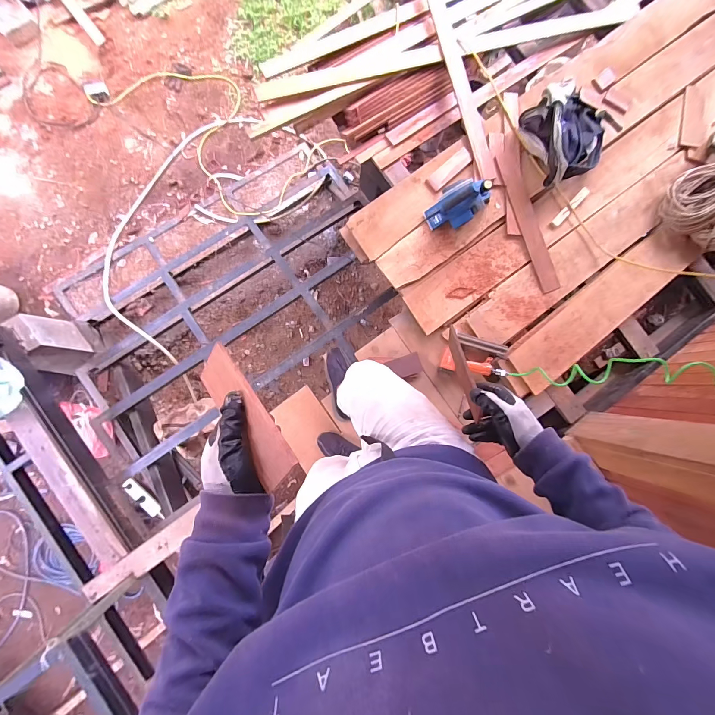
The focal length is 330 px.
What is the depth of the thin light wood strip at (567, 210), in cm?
137.3
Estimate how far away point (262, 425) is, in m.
0.376
